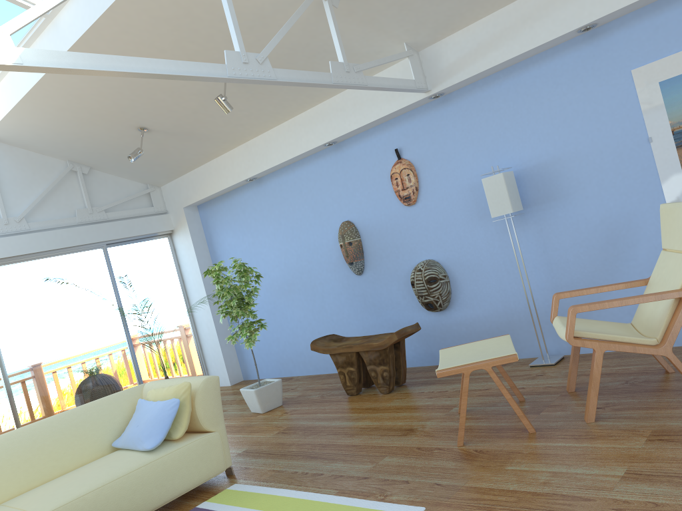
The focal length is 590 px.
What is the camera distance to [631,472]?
243cm

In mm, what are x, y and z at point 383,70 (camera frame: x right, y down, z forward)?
(347, -1523, 4849)

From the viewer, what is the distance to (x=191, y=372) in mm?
7172

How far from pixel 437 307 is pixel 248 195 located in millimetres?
2617

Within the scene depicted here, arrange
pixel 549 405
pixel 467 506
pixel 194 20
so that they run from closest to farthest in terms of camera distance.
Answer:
pixel 467 506
pixel 549 405
pixel 194 20

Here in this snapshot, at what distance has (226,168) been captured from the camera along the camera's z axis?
6.39 metres

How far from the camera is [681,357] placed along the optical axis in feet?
12.2

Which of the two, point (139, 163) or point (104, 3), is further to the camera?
point (139, 163)

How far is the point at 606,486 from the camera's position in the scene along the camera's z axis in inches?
93.5

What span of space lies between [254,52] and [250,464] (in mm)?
3045

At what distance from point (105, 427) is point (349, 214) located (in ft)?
9.35

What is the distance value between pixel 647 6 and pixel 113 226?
5.53 m

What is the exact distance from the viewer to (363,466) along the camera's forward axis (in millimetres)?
3297

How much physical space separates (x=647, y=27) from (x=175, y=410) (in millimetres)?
3779

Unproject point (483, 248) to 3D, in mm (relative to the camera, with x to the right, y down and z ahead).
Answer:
(1148, -56, 4769)

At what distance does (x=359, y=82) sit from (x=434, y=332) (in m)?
2.34

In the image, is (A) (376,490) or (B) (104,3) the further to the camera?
(B) (104,3)

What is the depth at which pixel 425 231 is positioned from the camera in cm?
510

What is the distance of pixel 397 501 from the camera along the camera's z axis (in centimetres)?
275

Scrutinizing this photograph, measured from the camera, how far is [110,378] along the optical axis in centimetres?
640

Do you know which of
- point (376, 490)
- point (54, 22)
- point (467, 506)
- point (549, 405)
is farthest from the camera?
point (54, 22)

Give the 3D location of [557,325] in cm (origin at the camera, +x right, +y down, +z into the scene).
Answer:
(127, 41, 346)

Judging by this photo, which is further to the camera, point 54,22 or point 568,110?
point 54,22
